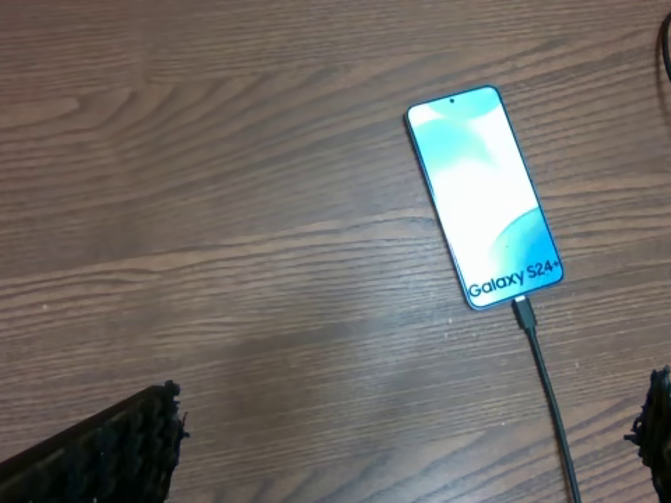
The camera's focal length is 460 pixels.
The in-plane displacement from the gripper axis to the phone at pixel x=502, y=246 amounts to 7.6 cm to the right and 6.8 cm down.
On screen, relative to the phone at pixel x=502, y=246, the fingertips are lower.
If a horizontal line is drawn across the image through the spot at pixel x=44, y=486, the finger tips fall above it.
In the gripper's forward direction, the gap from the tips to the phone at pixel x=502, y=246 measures 22.5 cm.
